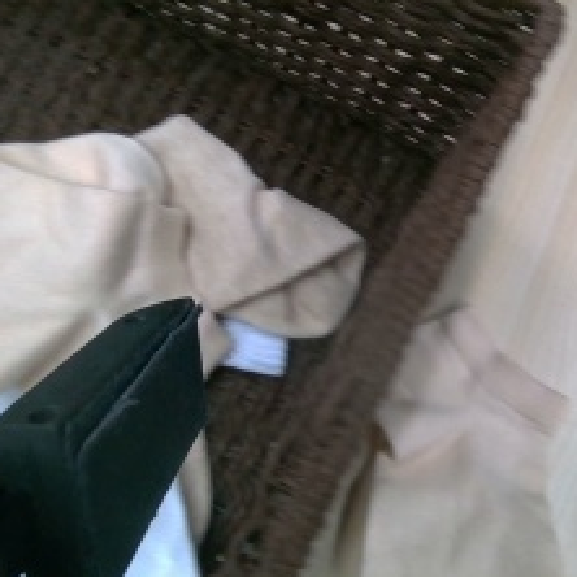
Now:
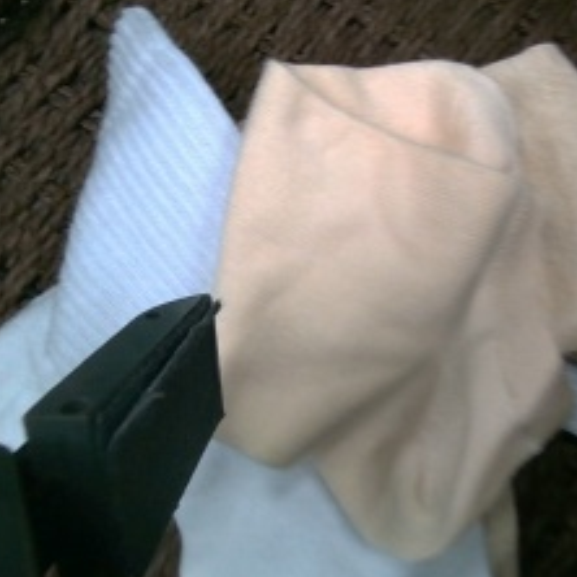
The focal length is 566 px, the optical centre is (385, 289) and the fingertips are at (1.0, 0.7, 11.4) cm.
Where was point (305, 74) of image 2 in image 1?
out of view
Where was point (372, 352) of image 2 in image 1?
[46, 311]
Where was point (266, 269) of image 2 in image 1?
out of view
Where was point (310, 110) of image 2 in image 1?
out of view
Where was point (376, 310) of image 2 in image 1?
[47, 286]
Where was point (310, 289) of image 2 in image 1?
[1, 278]
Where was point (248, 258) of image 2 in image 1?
out of view
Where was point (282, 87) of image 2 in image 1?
out of view
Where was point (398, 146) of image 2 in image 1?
[55, 185]
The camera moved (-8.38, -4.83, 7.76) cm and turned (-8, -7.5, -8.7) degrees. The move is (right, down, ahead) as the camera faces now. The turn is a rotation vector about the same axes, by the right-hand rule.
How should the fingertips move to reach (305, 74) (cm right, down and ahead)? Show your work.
Match in image 1: out of view, so can't triangulate
Depth by eye: about 13.2 cm
Right of the camera = (x - centre x) * depth / focal length = (305 - 385) * 13.2 / 566 = -1.9 cm
Down from the camera = (y - centre y) * depth / focal length = (74 - 289) * 13.2 / 566 = -5.0 cm
From the fingertips = (right, down, depth) - fingertips = (-1.9, -5.0, 13.2) - (1.0, 0.7, 11.4) = (-2.9, -5.7, 1.8) cm
Between the fingers? no
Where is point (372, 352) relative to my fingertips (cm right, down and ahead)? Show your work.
Match in image 1: (46, 311)
Lens distortion: small
Without the rotation = (46, 311) rotated by (8, 7.5, 8.7) degrees = (143, 190)
Disparity in x = 143 - 372 = -229 px
Pixels from centre = 143 - 385 = -242 px
Depth = (focal length * move right - pixels from centre * move ahead) / disparity = (566 * (-8.38) - (-242) * 7.76) / (-229) = (-4743.08 - (-1877.92)) / (-229) = -2865.16 / (-229) = 12.5 cm
Right of the camera = (x - centre x) * depth / focal length = (372 - 385) * 12.5 / 566 = -0.3 cm
Down from the camera = (y - centre y) * depth / focal length = (352 - 289) * 12.5 / 566 = 1.4 cm
From the fingertips = (right, down, depth) - fingertips = (-0.3, 1.4, 12.5) - (1.0, 0.7, 11.4) = (-1.3, 0.7, 1.1) cm
Between the fingers? maybe
